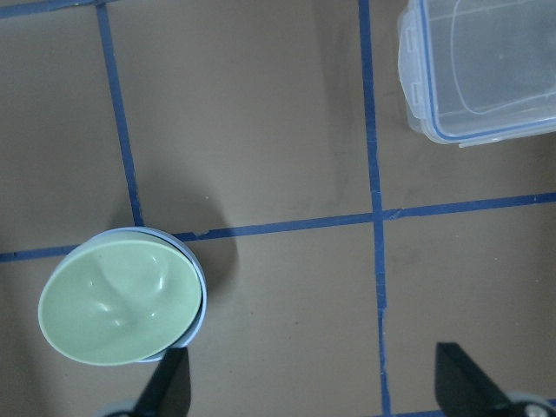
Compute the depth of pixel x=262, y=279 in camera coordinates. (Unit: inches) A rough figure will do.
17 in
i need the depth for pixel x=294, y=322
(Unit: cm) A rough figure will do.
44 cm
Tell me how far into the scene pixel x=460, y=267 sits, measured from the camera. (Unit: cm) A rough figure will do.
42 cm
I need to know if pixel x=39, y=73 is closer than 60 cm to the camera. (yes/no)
yes
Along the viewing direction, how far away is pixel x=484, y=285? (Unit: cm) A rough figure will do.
43 cm
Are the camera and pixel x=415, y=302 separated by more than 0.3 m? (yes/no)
yes
